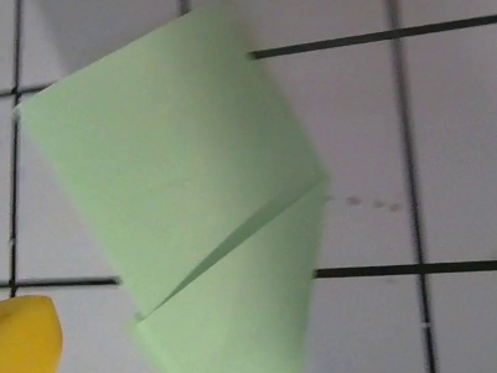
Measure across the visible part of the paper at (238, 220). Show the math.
Actual span ≈ 9.6 cm
Endpoints: (122, 282), (325, 175)
Apparent span = √((325 − 122)² + (282 − 175)²) = 229 px
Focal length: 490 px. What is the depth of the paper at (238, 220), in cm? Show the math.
Depth = focal length × actual span ÷ apparent span = 490 × 9.6 ÷ 229 = 20.5 cm
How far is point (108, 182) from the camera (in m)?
0.206
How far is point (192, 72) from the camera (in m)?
0.230
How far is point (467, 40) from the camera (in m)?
0.207
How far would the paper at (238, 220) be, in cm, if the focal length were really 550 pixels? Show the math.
Depth = focal length × actual span ÷ apparent span = 550 × 9.6 ÷ 229 = 23.1 cm
